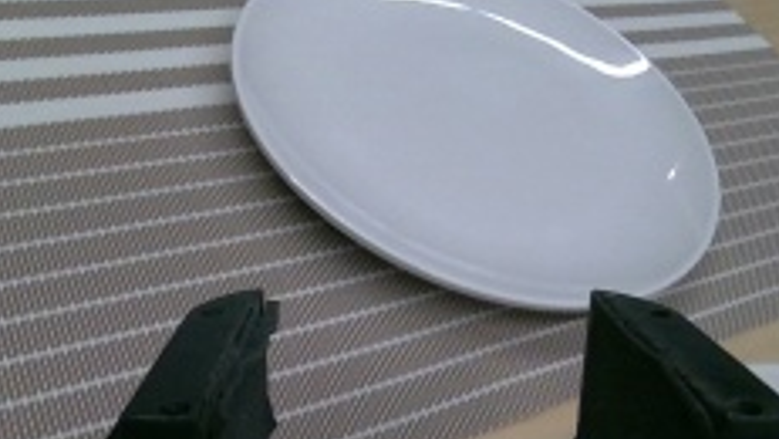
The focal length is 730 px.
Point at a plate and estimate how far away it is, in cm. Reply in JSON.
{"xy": [470, 123], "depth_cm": 30.3}
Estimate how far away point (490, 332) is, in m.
0.247
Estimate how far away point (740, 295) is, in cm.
29.2
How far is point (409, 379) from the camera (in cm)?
22.8
